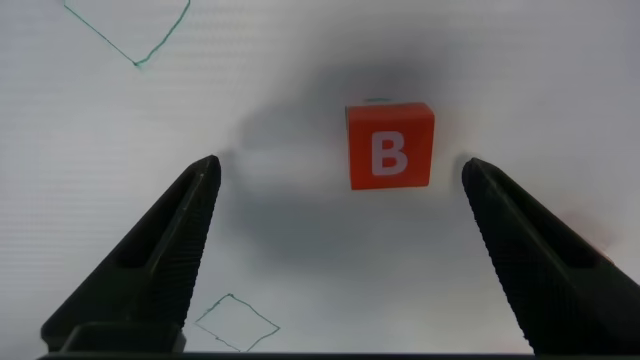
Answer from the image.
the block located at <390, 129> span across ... 2.9 cm
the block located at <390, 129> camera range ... 11.2 cm
